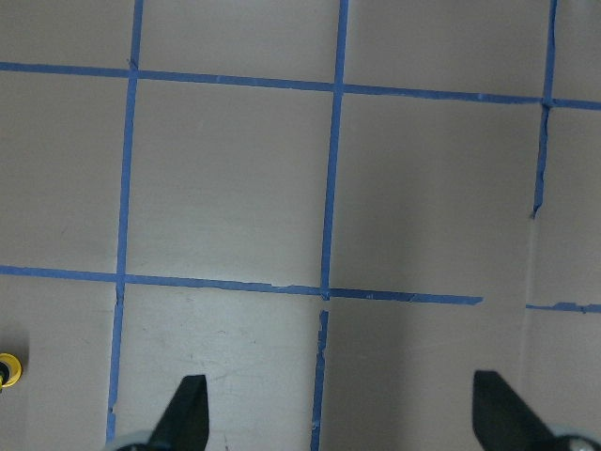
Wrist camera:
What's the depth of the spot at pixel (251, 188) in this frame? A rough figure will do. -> Close to 0.51 m.
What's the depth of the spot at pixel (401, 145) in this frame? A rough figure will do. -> Close to 0.51 m.
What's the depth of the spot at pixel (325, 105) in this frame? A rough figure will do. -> Close to 0.51 m.
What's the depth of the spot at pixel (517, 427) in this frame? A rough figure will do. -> Close to 0.12 m.
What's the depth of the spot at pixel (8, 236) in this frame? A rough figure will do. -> Close to 0.51 m.
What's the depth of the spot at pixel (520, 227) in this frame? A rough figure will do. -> Close to 0.51 m.
